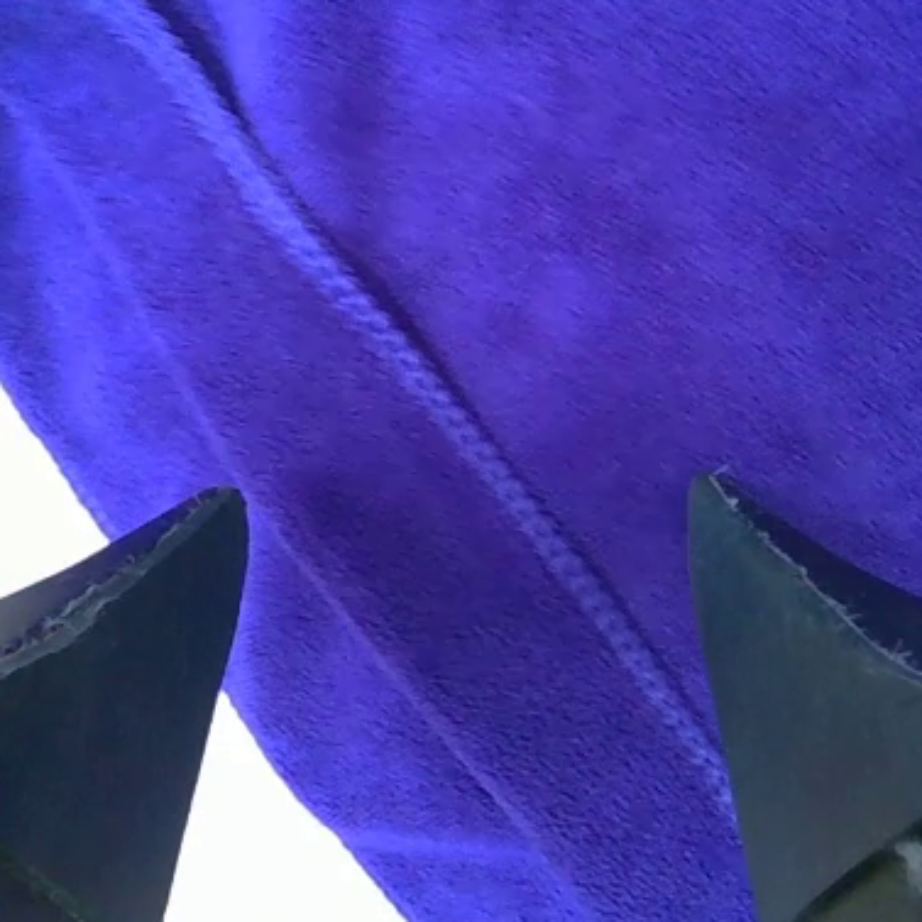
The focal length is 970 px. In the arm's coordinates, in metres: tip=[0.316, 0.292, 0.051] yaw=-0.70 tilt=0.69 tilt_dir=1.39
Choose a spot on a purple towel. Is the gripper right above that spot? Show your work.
Purple towel: pixel (448, 169)
Where the gripper would land: (508, 464)
Offset right in the picture ≈ -0.009 m
Offset up in the picture ≈ 0.048 m
Picture right, in the arm's axes = (cos(yaw), sin(yaw)) = (cos(-0.70), sin(-0.70)) = (0.765, -0.644)
Picture up, in the arm's axes = (-sin(yaw), cos(yaw)) = (0.644, 0.765)
Move = offset right · picture right + offset up · picture up = -0.009 · (0.765, -0.644) + 0.048 · (0.644, 0.765) = (0.024, 0.043) m
Target = tip + move = (0.316, 0.292) + (0.024, 0.043) = (0.340, 0.335) m
Length of the move = √(0.024² + 0.043²) = 0.049 m
Lined up (within 0.02 m)? 0.049 ≥ 0.02, so no
